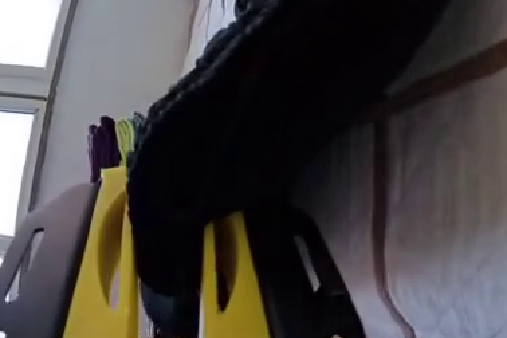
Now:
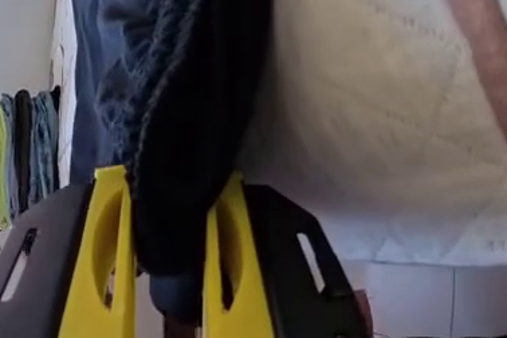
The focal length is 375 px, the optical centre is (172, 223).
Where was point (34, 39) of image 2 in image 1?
[166, 57]
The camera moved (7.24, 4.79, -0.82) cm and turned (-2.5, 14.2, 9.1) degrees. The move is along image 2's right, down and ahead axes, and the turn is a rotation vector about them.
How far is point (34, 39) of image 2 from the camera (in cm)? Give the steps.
In image 1: (166, 57)
Lens distortion: too large to triangulate
Depth by eye ≈ 132.5 cm
